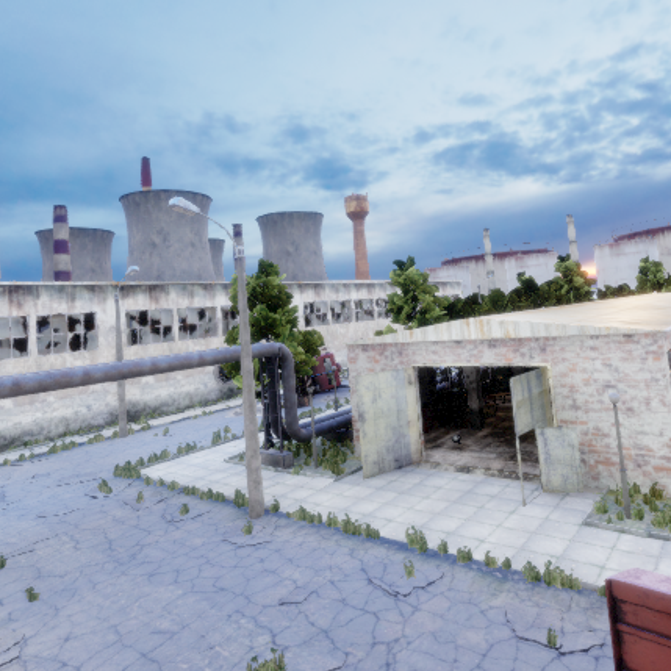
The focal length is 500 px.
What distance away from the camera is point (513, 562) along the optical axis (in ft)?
41.5

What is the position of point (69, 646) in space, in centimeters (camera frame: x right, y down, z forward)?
(-542, 632, 1166)

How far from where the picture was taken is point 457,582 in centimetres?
1209

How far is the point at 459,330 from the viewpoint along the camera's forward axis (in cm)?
1895

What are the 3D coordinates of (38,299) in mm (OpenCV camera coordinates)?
(-18805, -2494, 33415)

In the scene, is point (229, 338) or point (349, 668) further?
point (229, 338)

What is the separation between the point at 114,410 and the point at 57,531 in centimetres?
1972

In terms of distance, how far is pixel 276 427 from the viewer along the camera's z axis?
2368cm

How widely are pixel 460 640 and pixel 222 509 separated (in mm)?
10497

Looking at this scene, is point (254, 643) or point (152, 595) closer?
point (254, 643)

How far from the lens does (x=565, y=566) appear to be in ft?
39.8

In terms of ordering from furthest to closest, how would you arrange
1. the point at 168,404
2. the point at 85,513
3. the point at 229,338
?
the point at 168,404 > the point at 229,338 > the point at 85,513

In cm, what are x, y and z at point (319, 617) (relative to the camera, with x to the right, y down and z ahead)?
(-27, 589, 1150)

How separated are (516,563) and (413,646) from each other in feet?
12.4

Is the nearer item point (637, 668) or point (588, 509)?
point (637, 668)

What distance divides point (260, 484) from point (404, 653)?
8.33 metres

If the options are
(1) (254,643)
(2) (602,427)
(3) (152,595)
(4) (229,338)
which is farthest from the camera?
(4) (229,338)

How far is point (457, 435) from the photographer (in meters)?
23.1

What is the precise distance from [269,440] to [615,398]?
632 inches

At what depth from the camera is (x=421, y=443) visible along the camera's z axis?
2101cm

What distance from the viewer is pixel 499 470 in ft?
62.2

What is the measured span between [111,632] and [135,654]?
3.92ft

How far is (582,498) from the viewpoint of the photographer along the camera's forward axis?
52.0 feet
